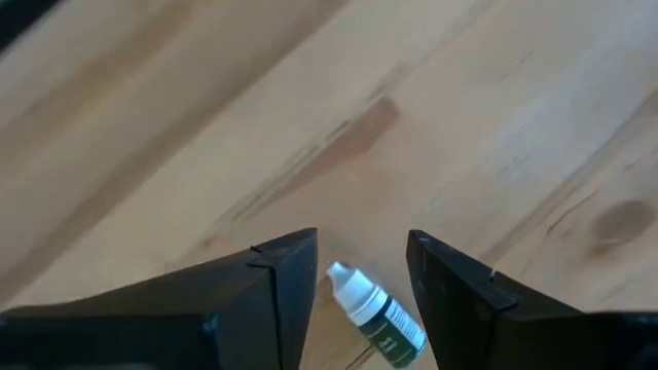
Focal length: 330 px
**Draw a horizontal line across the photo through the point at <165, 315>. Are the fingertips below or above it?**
above

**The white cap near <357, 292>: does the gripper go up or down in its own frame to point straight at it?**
down

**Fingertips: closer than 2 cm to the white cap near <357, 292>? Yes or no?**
no

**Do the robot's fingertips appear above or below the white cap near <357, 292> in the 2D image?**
above

